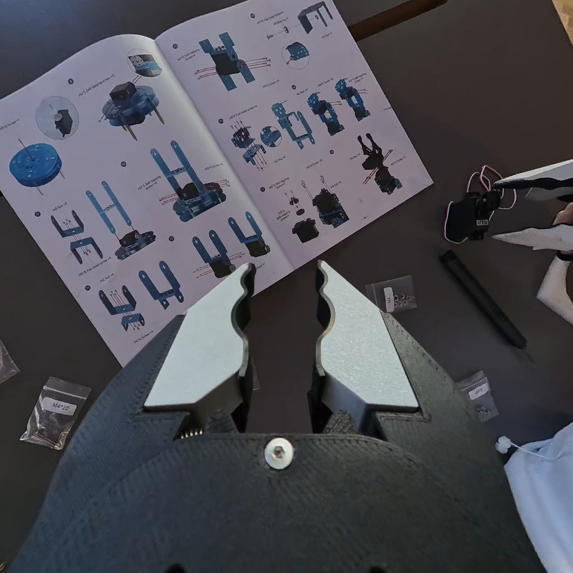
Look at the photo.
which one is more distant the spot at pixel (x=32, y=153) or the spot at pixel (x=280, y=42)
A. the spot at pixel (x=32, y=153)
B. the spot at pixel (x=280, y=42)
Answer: B. the spot at pixel (x=280, y=42)
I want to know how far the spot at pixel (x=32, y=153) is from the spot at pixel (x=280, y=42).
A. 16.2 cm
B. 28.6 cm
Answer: B. 28.6 cm
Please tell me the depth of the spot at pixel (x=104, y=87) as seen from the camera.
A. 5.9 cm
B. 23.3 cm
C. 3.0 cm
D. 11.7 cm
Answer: B. 23.3 cm
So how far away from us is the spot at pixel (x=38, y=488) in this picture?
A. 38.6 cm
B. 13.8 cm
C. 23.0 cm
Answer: C. 23.0 cm
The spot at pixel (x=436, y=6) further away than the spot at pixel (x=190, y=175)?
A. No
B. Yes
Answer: B. Yes
